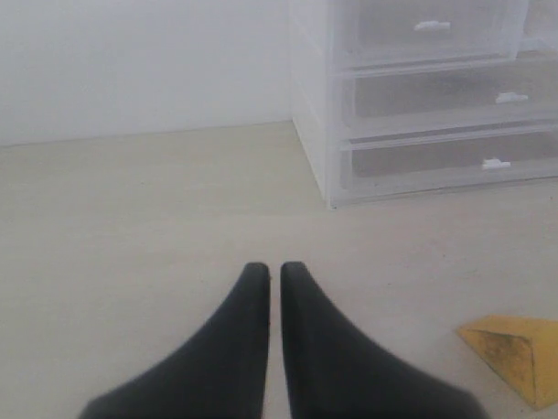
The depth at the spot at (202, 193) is 52.6 cm.
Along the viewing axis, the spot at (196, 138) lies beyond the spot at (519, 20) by 24.9 cm.
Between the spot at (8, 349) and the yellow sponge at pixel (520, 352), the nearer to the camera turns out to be the yellow sponge at pixel (520, 352).
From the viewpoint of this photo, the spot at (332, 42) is 40.3 cm away.
